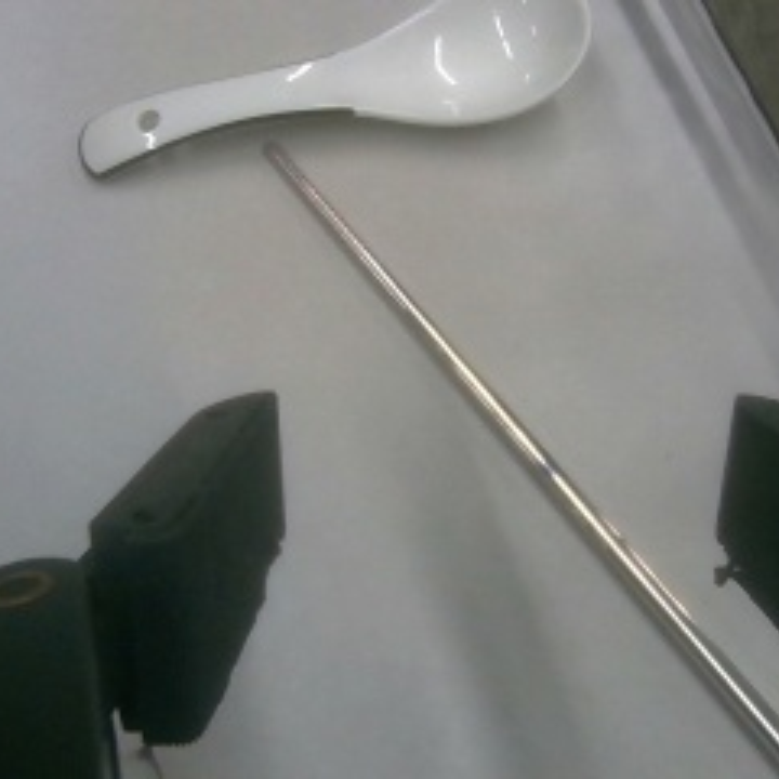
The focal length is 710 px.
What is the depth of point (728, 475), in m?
0.102
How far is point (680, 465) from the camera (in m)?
0.175
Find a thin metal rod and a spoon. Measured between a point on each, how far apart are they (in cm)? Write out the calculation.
Thin metal rod: pixel (774, 738), depth: about 15.9 cm
Spoon: pixel (469, 63), depth: about 18.8 cm
Difference in the image plane: about 18.0 cm
Depth difference = 18.8 - 15.9 = 2.9 cm
Straight-line distance = sqrt(difference in the image plane^2 + depth difference^2) = sqrt(18.0^2 + 2.9^2) = 18.2 cm
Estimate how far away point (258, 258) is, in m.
0.179
